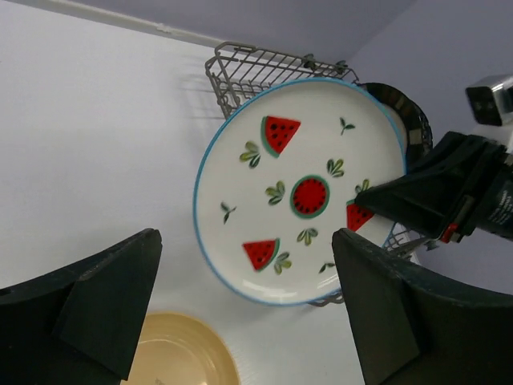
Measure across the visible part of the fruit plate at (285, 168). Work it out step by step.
Real span ~ 20.6 cm
Edge pixels: (216, 274), (380, 104)
Span in pixels = sqrt((380 - 216)**2 + (274 - 104)**2) = 236 px
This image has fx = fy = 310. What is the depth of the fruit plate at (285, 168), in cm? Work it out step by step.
Distance = focal length * real span / span in pixels = 310 * 20.6 / 236 = 27.1 cm
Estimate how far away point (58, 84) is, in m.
0.413
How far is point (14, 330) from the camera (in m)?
0.061
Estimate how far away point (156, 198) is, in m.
0.429
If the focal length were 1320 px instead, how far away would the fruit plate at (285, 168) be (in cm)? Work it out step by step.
Distance = focal length * real span / span in pixels = 1320 * 20.6 / 236 = 115.2 cm
